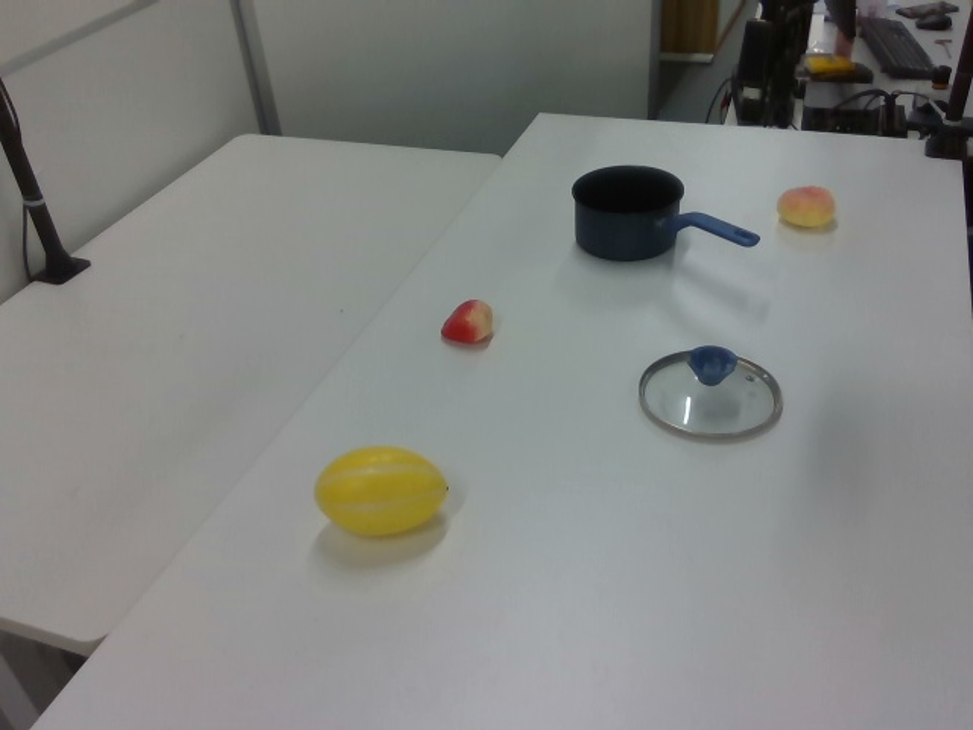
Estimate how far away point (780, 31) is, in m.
0.930
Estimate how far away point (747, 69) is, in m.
0.945
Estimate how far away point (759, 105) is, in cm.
95.6
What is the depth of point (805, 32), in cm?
100.2
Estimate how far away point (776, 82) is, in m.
1.028
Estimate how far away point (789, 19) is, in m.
0.944
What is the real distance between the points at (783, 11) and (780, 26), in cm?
1.4
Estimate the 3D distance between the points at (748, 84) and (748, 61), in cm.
3.3
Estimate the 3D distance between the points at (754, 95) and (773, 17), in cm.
7.5
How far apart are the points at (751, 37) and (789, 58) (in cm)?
12.2
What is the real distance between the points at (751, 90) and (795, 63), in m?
0.102
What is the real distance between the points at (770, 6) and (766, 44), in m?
0.045
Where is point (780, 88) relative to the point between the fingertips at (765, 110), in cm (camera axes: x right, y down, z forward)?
2.4, -3.0, 2.4
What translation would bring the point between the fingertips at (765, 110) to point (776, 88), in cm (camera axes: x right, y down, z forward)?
2.0, -3.1, 2.6
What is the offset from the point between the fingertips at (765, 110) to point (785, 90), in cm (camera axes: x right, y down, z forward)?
2.8, -2.8, 2.2
